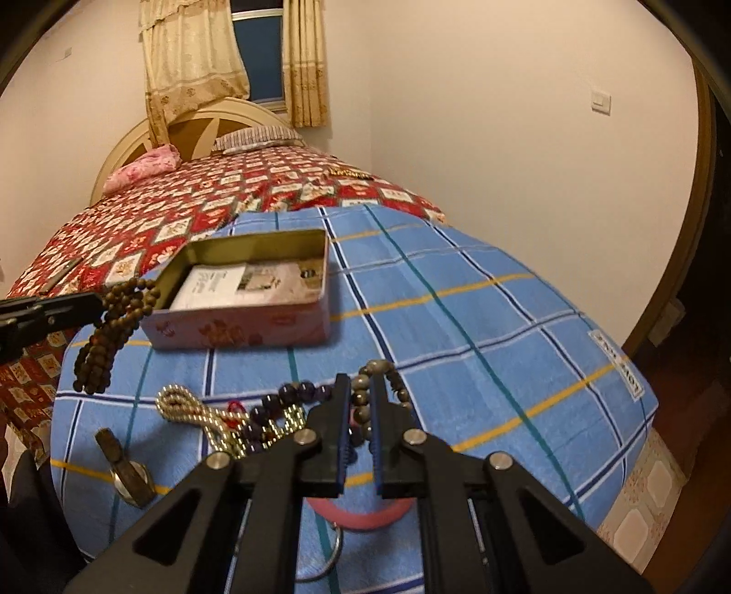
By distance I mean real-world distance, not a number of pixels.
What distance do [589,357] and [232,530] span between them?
294 millimetres

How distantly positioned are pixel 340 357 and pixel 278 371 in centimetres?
5.3

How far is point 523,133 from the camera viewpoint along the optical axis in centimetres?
90.0

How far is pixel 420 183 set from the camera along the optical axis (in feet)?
5.844

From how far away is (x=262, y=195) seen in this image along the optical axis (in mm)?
574

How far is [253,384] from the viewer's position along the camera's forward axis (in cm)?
21.1

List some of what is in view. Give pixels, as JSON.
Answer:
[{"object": "grey-brown bead bracelet", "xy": [382, 369]}, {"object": "brown strap", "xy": [126, 471]}, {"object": "pale gold bead chain", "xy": [183, 402]}, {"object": "metal ring", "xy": [336, 546]}]

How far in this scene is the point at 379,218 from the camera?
42.9 cm

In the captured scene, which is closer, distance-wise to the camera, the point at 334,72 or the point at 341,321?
the point at 341,321

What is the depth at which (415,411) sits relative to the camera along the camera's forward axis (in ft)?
0.618

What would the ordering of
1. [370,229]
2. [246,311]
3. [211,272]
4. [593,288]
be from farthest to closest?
[593,288], [370,229], [211,272], [246,311]

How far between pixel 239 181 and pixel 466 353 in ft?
2.993

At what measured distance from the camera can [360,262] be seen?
1.131 feet

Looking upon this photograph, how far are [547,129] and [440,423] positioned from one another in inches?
50.24

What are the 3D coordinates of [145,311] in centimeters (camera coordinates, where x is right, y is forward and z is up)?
(-13.4, 14.1, 0.0)

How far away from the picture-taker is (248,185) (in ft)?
2.479

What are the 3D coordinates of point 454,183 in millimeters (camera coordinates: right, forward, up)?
(584, 1470, 763)

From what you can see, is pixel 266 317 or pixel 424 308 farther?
pixel 424 308
